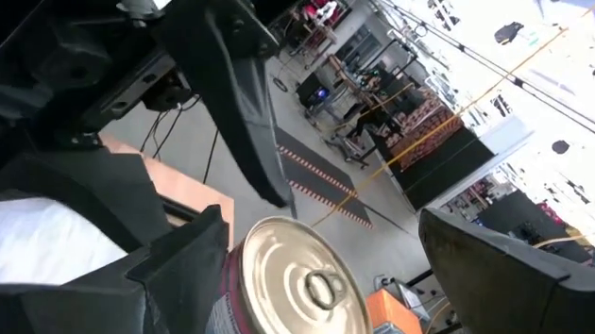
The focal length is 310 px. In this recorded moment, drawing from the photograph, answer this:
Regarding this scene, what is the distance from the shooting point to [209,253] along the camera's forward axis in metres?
0.088

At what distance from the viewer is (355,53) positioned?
5.223 meters

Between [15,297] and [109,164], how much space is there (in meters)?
0.126

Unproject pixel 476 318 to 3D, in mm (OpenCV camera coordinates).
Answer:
(48, 40, 80)

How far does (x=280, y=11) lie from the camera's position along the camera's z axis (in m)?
0.142

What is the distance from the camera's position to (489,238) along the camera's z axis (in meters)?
0.078

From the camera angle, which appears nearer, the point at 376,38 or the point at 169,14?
the point at 169,14

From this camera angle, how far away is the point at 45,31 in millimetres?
106

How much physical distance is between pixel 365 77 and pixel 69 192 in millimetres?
5363

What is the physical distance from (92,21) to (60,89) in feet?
0.092

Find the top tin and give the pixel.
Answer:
[297,270]

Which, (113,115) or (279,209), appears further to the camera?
(279,209)

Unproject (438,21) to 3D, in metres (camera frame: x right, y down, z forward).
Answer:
(2.203, -2.276, 4.711)

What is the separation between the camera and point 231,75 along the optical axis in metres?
0.109

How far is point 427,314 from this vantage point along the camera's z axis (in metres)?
2.836

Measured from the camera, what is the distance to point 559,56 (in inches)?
131.36

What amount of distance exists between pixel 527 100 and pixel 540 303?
16.403 ft

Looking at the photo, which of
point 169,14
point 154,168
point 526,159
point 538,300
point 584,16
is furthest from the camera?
point 526,159
